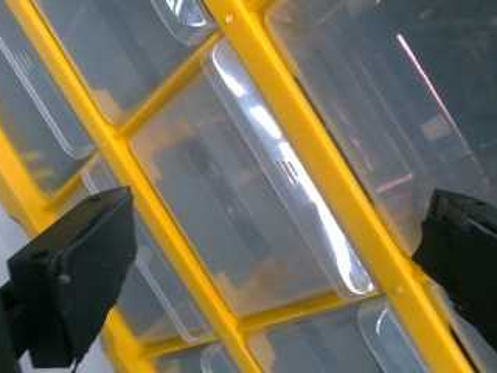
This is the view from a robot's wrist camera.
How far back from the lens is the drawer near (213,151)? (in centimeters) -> around 15.6 centimeters
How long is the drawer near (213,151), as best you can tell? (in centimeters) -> around 11.0 centimeters
